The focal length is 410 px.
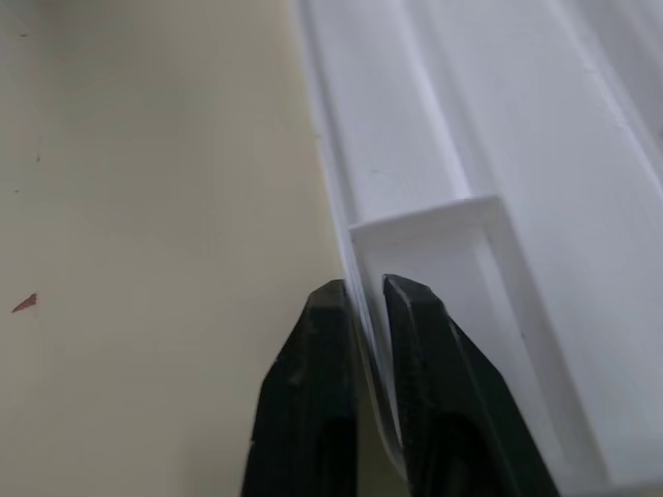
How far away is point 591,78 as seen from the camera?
0.117 m

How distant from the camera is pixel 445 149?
0.368 ft

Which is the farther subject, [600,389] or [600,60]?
[600,60]

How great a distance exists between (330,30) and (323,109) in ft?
0.095

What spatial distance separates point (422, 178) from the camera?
109 mm

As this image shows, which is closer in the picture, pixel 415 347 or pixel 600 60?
pixel 415 347

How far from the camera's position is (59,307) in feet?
0.343

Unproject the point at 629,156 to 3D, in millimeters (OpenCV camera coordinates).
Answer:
(82, -25, 109)

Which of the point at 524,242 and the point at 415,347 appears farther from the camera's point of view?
the point at 524,242

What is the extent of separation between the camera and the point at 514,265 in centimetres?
10.1

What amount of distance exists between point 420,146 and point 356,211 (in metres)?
0.027

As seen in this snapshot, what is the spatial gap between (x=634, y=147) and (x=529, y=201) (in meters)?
0.034

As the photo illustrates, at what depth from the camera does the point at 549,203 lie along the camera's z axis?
0.347 ft

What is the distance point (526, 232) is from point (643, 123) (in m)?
0.048

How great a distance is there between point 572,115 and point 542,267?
0.154 feet

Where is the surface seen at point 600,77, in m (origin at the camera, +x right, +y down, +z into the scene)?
(0.079, -0.050, 0.117)

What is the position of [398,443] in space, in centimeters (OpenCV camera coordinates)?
(1.5, 4.0, 8.3)

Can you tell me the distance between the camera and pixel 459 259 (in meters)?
0.103

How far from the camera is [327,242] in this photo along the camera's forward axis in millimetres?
105

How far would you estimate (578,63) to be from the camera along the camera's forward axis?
0.390 feet

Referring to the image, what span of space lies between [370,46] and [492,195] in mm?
58
